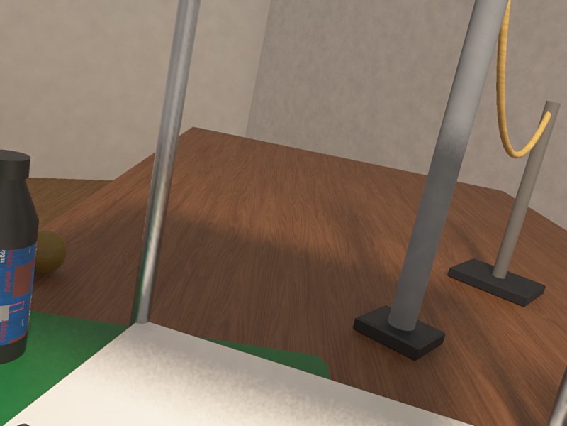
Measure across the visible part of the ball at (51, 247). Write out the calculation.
Actual size ≈ 3.8 cm
Opposite edges: (49, 272), (53, 231)
Size in pixels = √((53 − 49)² + (272 − 231)²) = 41 px
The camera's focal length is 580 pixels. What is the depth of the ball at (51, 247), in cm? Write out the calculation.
Distance from the camera = focal length × actual size / size in pixels = 580 × 3.8 / 41 = 53.8 cm
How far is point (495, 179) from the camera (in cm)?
268.0
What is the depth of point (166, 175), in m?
0.453
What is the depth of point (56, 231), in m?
0.667
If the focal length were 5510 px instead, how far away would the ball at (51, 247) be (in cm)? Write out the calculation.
Distance from the camera = focal length × actual size / size in pixels = 5510 × 3.8 / 41 = 510.7 cm
